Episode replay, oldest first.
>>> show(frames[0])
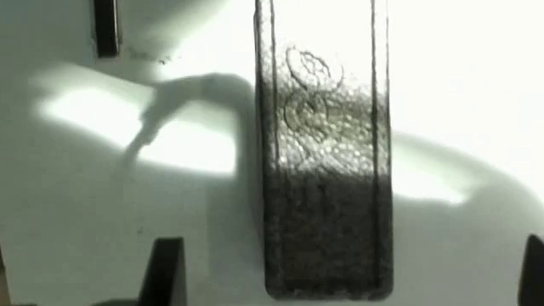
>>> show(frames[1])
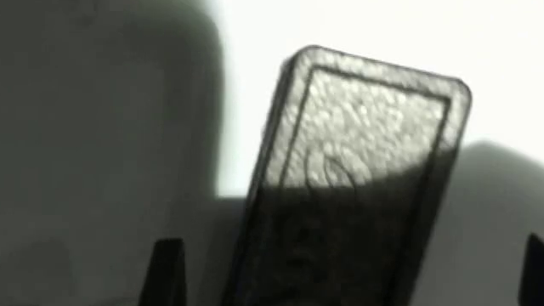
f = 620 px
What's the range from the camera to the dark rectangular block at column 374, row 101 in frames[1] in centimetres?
The depth is 19.5 cm.
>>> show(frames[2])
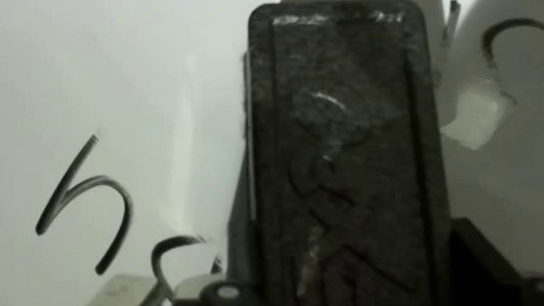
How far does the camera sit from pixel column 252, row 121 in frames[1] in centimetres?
The depth is 20.2 cm.
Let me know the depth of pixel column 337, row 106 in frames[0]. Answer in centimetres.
Roughly 25.2 cm from the viewpoint.
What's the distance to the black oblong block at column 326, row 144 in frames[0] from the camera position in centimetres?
25.4 cm or so.
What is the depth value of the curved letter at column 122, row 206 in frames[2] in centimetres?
The depth is 20.2 cm.
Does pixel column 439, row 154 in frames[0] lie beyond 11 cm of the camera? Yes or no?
Yes
